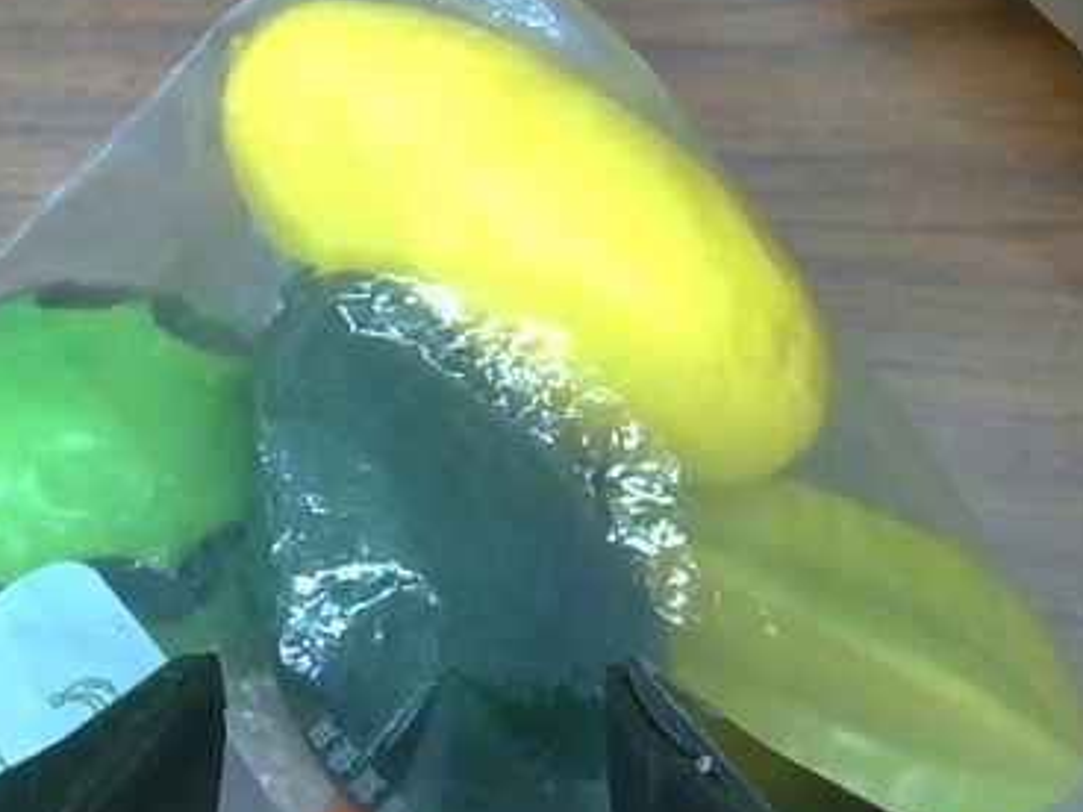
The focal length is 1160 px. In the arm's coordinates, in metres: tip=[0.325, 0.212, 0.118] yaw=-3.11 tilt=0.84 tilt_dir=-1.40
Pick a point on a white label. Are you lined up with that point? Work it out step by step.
White label: pixel (19, 675)
Where the gripper would land if it went straight down: (416, 668)
Error right in the image ≈ -0.051 m
Error up in the image ≈ 0.000 m
Image right, in the arm's axes = (cos(yaw), sin(yaw)) = (cos(-3.11), sin(-3.11)) = (-1.000, -0.032)
Image up, in the arm's axes = (-sin(yaw), cos(yaw)) = (0.032, -1.000)
Move = error right · image right + error up · image up = -0.051 · (-1.000, -0.032) + 0.000 · (0.032, -1.000) = (0.051, 0.002) m
New position = tip + move = (0.325, 0.212) + (0.051, 0.002) = (0.376, 0.214) m
Length of the move = √(0.051² + 0.002²) = 0.051 m
Lined up (within 0.02 m)? 0.051 ≥ 0.02, so no
